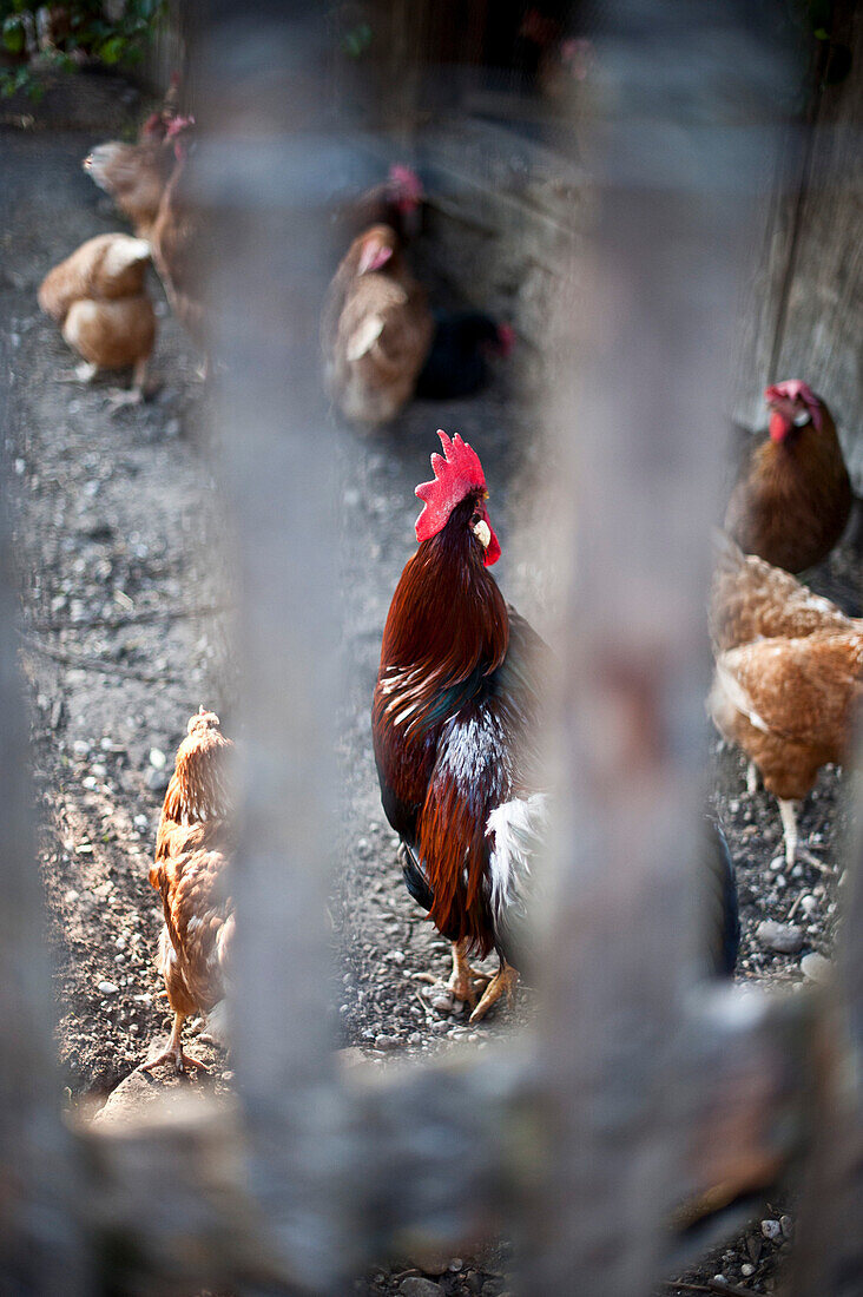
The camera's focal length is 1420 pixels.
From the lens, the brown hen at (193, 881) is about 1.26 m away.
